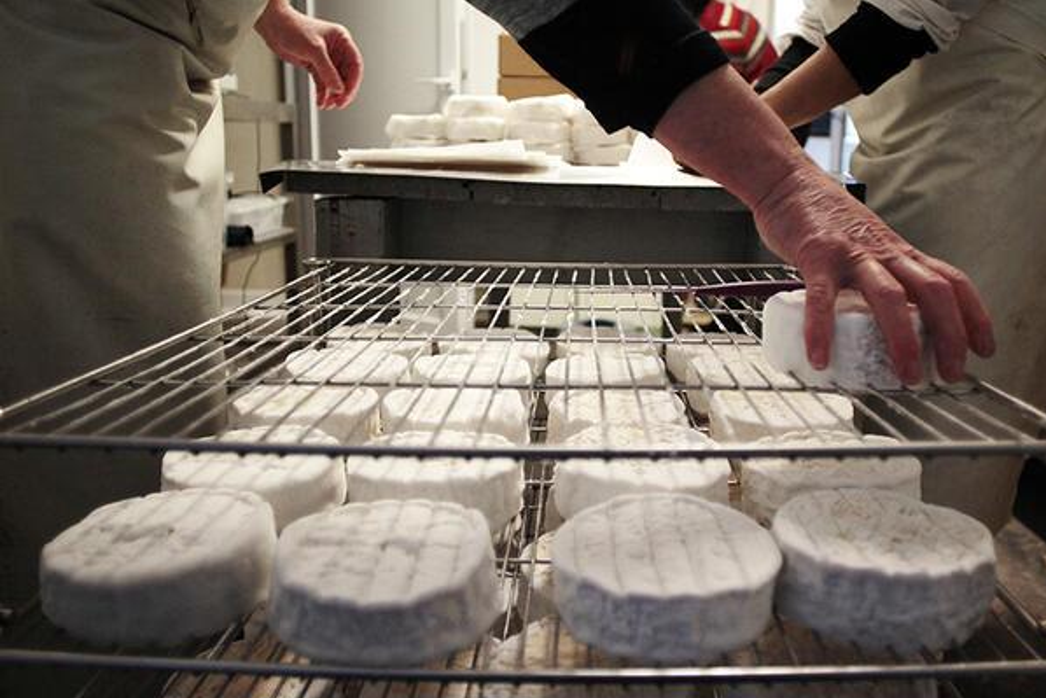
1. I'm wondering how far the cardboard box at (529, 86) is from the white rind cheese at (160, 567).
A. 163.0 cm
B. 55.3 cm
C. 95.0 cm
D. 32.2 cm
A.
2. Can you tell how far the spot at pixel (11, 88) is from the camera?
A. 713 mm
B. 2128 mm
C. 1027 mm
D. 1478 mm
A.
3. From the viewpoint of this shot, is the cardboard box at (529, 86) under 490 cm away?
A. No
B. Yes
B.
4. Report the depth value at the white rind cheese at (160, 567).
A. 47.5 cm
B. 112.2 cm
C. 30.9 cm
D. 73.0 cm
A.
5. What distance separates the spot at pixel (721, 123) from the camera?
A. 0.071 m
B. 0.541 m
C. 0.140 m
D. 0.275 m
B.
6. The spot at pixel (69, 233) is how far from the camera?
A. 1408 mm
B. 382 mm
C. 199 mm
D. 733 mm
D.
